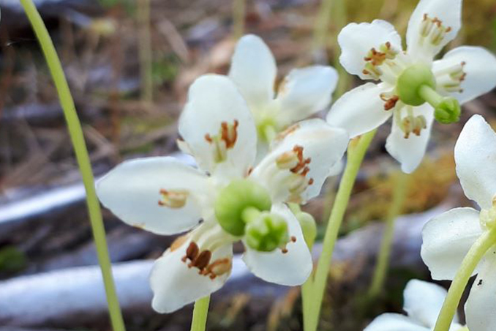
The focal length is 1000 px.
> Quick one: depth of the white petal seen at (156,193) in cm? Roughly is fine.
Approximately 8 centimetres.
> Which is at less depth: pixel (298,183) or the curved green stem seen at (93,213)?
Closer: pixel (298,183)
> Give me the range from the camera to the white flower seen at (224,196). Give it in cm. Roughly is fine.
8 centimetres from the camera.
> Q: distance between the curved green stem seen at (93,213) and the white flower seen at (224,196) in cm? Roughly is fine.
About 3 centimetres apart.
